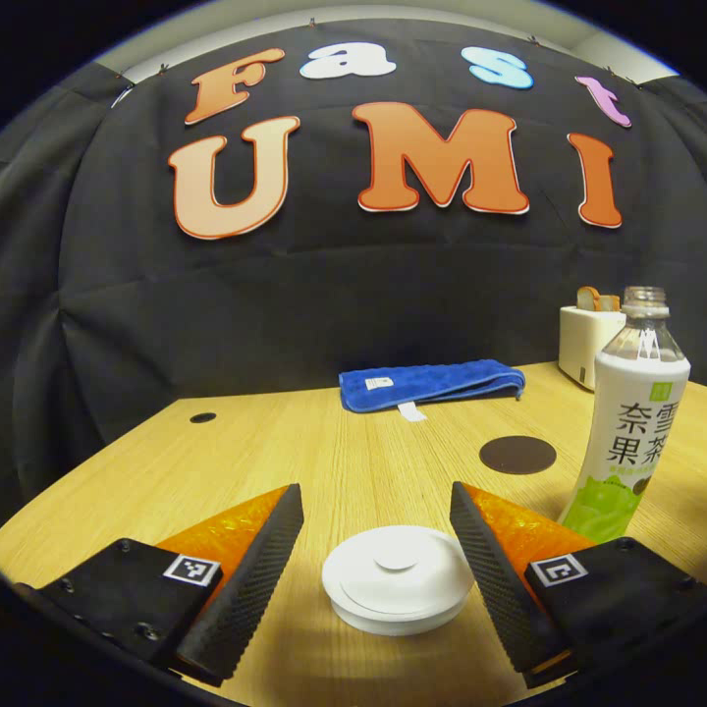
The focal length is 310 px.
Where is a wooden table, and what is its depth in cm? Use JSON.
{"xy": [256, 462], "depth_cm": 39.9}
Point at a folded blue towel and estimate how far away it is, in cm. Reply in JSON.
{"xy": [432, 382], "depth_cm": 60.1}
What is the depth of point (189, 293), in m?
0.598
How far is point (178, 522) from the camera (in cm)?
24.5
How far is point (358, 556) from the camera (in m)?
0.150
